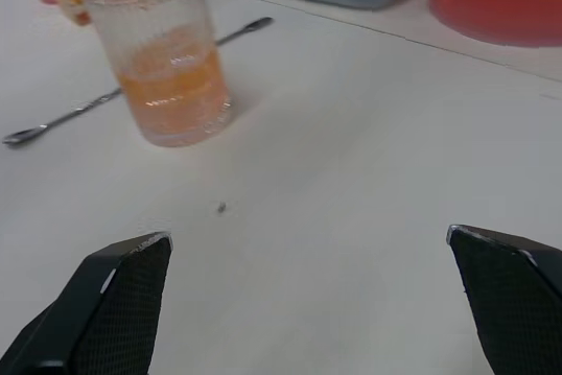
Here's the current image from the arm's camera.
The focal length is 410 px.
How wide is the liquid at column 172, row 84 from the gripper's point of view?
6.4 centimeters

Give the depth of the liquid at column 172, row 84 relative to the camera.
24.6 centimeters

